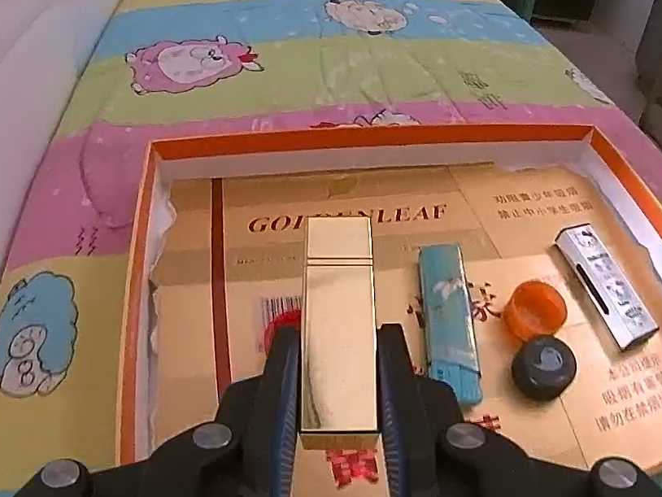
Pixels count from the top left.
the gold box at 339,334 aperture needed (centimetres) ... 1.8
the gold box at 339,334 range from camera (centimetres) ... 11.7
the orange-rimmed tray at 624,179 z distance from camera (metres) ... 0.296
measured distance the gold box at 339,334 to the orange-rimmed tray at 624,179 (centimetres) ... 26.7
